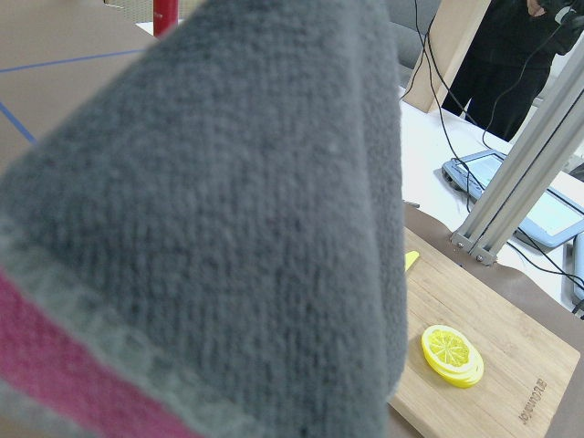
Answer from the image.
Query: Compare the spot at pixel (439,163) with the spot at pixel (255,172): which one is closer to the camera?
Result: Closer: the spot at pixel (255,172)
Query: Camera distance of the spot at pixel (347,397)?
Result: The spot at pixel (347,397) sits about 9.4 centimetres away.
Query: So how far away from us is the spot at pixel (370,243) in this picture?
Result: 8.4 centimetres from the camera.
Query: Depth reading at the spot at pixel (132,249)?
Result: Close to 7.9 centimetres.
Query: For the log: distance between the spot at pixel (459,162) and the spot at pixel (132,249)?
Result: About 102.9 centimetres.
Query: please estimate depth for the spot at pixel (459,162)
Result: About 100.6 centimetres.
